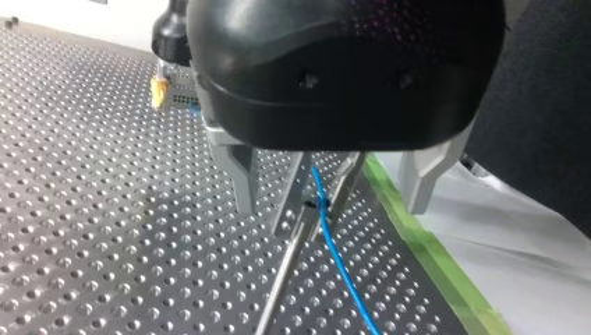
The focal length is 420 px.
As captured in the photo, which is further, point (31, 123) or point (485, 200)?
point (485, 200)

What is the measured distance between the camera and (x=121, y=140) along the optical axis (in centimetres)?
45.7

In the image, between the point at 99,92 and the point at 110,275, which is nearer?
the point at 110,275

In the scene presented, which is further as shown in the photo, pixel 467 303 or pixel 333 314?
pixel 467 303

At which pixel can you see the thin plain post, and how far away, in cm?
(279,284), 22.9 cm

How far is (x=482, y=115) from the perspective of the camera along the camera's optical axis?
0.86 meters

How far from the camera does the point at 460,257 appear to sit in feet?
1.54

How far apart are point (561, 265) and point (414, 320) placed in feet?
1.02

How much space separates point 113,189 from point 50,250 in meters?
0.10

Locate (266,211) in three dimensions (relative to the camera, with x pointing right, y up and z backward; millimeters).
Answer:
(-34, -31, -429)

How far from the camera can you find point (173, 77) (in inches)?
14.70

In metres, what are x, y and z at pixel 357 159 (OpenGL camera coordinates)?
(0.026, 0.010, -0.196)

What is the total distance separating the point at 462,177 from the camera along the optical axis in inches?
30.00

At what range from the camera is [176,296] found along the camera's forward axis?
29.4cm

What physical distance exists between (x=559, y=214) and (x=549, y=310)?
36.0 centimetres

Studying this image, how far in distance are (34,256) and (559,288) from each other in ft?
1.72

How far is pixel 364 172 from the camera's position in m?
0.59

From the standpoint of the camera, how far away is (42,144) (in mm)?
403
